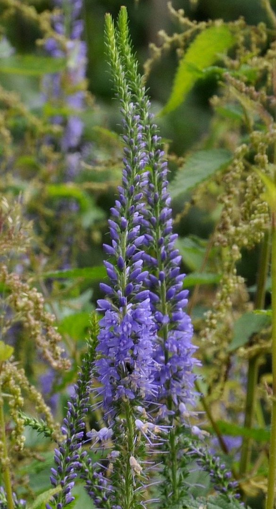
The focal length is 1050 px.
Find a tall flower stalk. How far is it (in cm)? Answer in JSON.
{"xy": [163, 278], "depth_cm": 41.5}
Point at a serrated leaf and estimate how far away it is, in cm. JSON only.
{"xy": [198, 61], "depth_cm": 55.7}
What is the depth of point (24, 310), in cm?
44.7
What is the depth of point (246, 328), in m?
0.542
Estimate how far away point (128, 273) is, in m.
0.391
